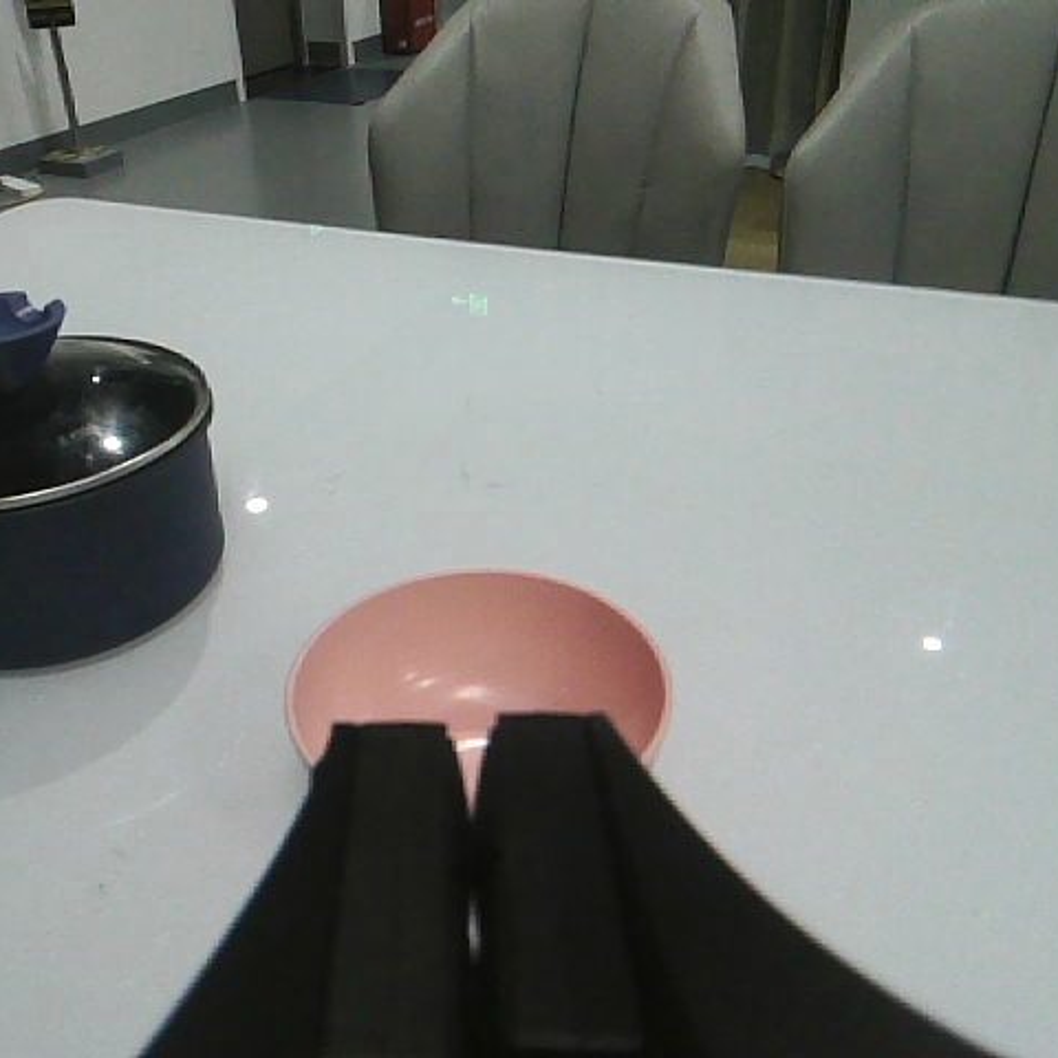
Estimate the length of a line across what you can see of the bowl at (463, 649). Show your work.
Actual size ≈ 13.2 cm
Opposite edges: (289, 681), (668, 681)
Size in pixels = 668 − 289 = 379 px
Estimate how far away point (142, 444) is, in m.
0.48
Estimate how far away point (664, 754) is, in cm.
42.6
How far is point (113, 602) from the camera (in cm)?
47.6
